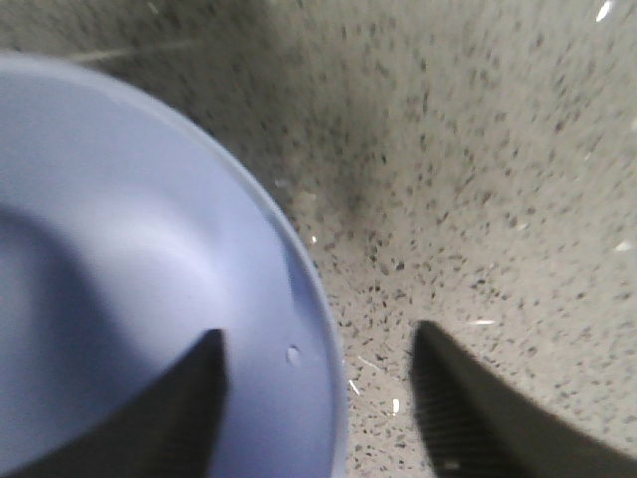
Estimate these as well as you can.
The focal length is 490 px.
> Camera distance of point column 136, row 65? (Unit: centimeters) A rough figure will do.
17 centimeters
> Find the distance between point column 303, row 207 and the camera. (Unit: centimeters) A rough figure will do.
17 centimeters
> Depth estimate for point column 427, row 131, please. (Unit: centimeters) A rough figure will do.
17 centimeters
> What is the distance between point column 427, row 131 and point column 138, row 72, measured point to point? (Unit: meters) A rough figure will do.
0.10 meters
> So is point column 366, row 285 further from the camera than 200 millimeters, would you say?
nope
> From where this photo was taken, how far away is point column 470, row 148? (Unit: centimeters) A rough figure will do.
17 centimeters
